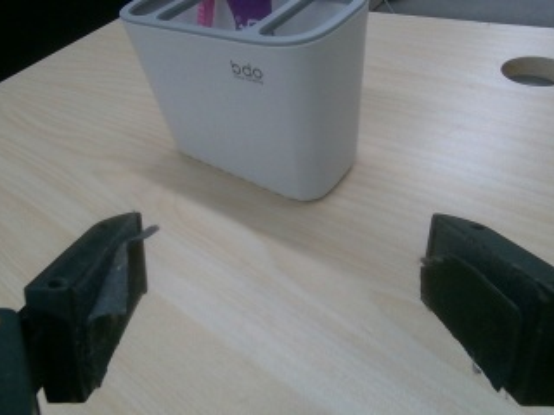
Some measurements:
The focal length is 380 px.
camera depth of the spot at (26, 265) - 24.6 cm.
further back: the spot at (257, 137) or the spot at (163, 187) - The spot at (163, 187).
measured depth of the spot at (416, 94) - 33.0 cm.
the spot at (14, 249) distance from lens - 25.7 cm.
